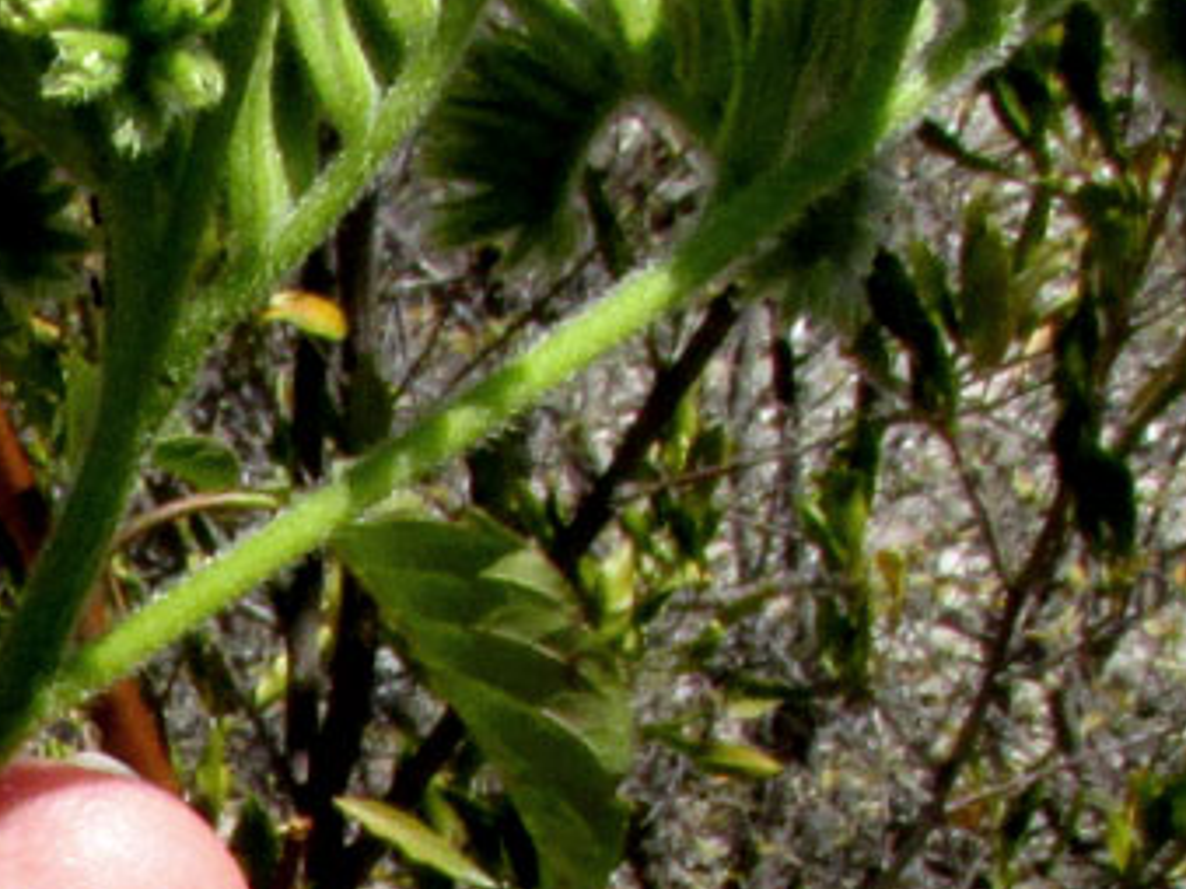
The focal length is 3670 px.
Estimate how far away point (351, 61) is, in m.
0.161
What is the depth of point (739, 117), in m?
0.163
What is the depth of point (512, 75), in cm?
17.0
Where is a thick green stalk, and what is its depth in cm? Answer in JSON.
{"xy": [75, 544], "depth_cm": 16.1}
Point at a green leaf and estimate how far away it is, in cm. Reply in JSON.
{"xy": [512, 684], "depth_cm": 16.7}
